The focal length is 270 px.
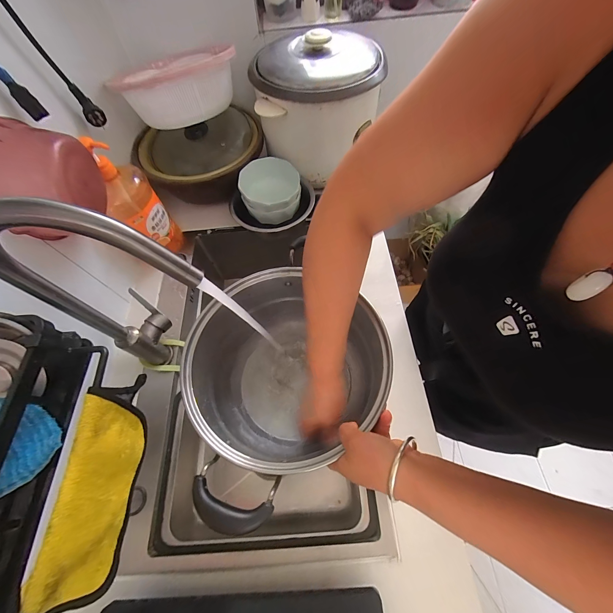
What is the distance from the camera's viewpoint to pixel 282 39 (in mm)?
631

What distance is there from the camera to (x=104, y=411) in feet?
0.968

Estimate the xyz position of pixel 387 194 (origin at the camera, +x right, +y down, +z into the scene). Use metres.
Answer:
(0.079, -0.108, 0.261)

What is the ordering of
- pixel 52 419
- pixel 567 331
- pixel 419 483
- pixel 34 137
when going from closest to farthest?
pixel 567 331 → pixel 419 483 → pixel 52 419 → pixel 34 137

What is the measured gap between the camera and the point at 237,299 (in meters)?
0.460

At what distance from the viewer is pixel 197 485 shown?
11.43 inches

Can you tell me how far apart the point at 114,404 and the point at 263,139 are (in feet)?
2.186

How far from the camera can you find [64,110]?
0.486m

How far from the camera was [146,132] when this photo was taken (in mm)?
657

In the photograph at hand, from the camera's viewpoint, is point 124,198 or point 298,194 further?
point 298,194

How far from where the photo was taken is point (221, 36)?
0.769 meters

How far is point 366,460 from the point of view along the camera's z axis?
0.939 feet

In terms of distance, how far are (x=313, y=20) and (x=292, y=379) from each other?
0.904 metres

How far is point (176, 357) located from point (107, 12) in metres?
0.793

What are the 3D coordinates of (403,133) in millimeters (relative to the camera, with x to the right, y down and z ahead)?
(83, -148, 229)

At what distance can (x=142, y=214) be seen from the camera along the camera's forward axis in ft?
1.794

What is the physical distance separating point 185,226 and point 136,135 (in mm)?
244

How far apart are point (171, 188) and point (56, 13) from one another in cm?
42.9

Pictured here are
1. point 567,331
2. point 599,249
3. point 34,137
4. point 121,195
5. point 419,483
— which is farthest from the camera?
point 121,195

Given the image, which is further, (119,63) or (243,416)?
(119,63)

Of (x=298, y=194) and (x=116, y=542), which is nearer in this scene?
(x=116, y=542)

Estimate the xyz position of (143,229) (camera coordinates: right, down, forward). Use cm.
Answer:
(-34.0, -16.0, 56.2)

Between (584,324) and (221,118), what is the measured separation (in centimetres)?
76.8
